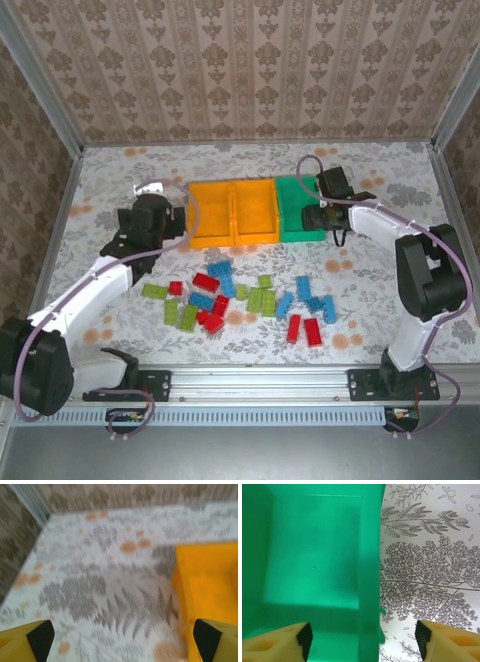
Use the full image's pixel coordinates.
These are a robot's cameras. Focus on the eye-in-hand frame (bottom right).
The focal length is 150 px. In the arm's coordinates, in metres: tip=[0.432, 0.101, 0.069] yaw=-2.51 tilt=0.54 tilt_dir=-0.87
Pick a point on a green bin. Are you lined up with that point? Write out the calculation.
Green bin: pixel (312, 550)
Going straight down, the gripper lands at: (364, 628)
Error right in the picture ≈ -0.052 m
Error up in the picture ≈ 0.066 m
Picture right, in the arm's axes = (cos(yaw), sin(yaw)) = (cos(-2.51), sin(-2.51)) = (-0.807, -0.590)
Picture up, in the arm's axes = (-sin(yaw), cos(yaw)) = (0.590, -0.807)
Move = error right × picture right + error up × picture up = -0.052 × (-0.807, -0.590) + 0.066 × (0.590, -0.807) = (0.081, -0.023) m
New position = tip + move = (0.432, 0.101) + (0.081, -0.023) = (0.513, 0.078) m
Length of the move = √(0.081² + (-0.023)²) = 0.084 m
Lined up (within 0.02 m)? 0.084 ≥ 0.02, so no
